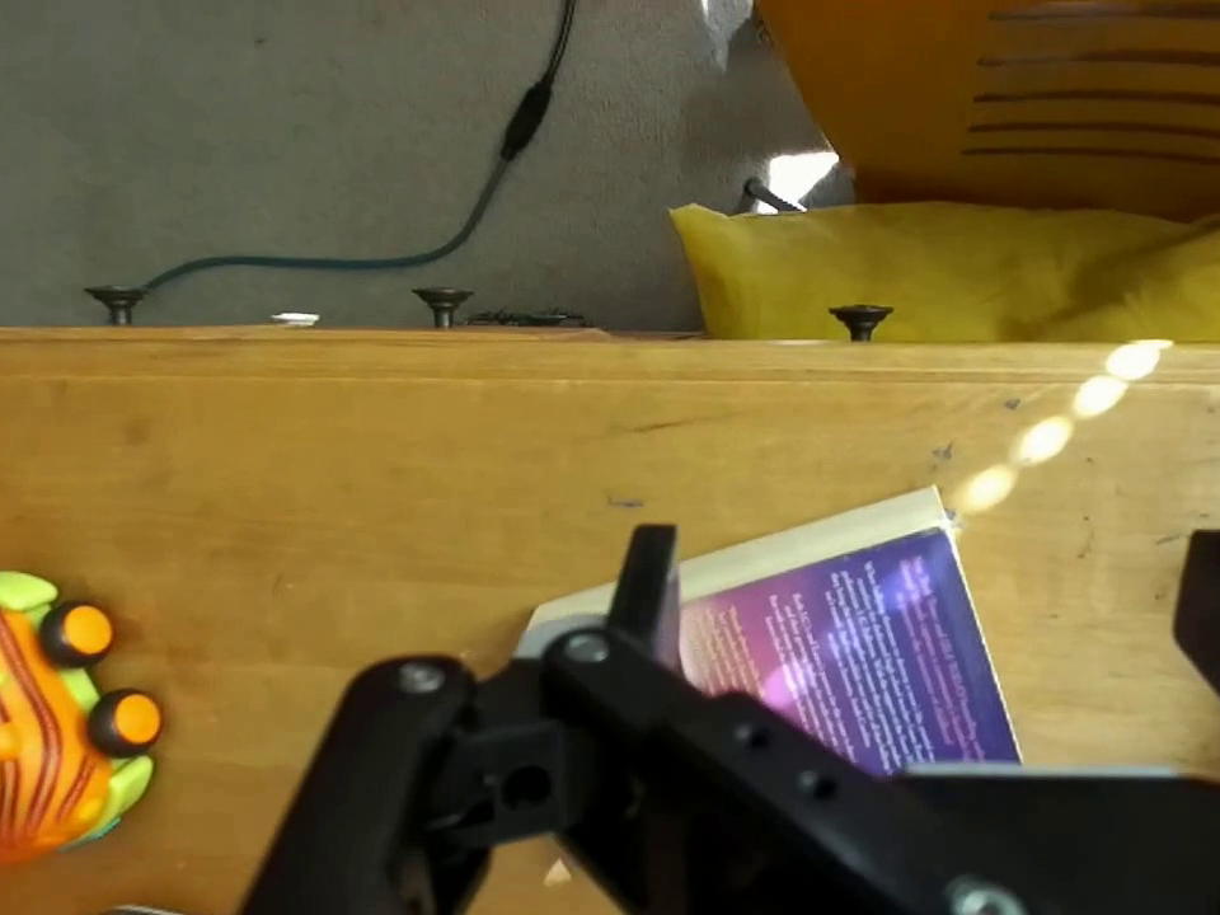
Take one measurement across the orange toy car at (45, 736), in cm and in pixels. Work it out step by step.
Actual size: about 11.0 cm
Edge pixels: (45, 581), (45, 852)
Apparent size = 852 - 581 = 271 px
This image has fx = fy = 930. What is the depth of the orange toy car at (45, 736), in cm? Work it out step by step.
Depth = focal length * actual size / apparent size = 930 * 11.0 / 271 = 37.7 cm
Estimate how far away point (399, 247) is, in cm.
113.9
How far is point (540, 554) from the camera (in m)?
0.38
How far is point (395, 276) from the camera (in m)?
1.15
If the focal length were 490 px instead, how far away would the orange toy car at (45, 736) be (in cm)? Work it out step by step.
Depth = focal length * actual size / apparent size = 490 * 11.0 / 271 = 19.9 cm
